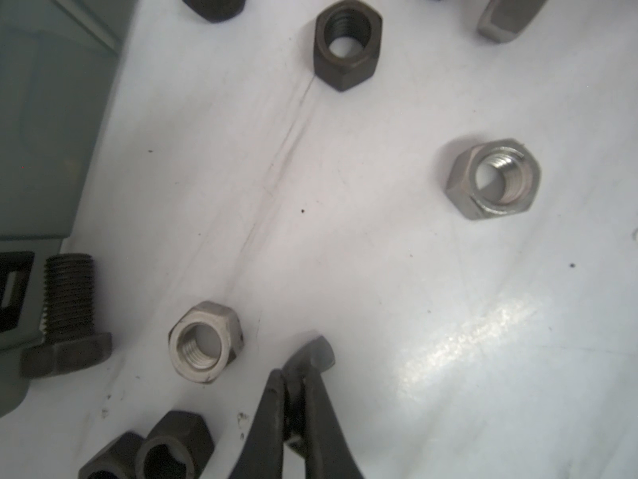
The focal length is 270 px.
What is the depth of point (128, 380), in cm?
11.2
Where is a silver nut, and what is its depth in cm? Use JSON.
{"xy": [505, 196], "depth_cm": 9.5}
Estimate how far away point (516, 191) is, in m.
0.090
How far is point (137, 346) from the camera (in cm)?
11.2
